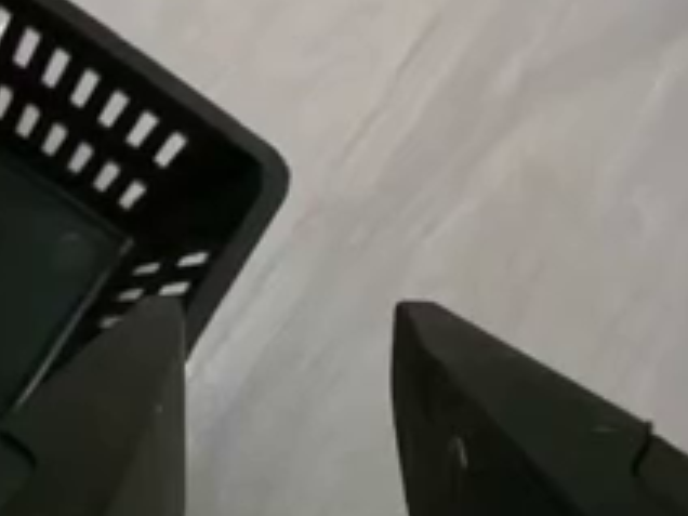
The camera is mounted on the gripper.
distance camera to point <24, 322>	22.2 cm
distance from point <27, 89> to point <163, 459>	14.3 cm
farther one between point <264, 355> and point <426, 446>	point <264, 355>
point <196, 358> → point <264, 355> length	1.6 cm
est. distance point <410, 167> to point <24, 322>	10.5 cm
